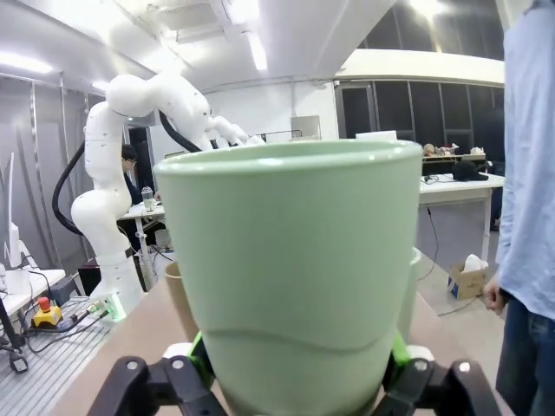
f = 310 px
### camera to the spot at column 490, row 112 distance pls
552.4 cm

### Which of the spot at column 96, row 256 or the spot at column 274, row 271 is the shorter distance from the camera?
the spot at column 274, row 271

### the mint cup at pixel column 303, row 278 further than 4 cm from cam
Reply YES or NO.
YES

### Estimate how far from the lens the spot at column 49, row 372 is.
56.1 cm

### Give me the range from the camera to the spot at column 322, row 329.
6.9 cm

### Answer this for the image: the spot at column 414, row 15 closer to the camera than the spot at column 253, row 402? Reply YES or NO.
NO

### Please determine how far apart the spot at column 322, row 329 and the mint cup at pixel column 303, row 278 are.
1.6 cm

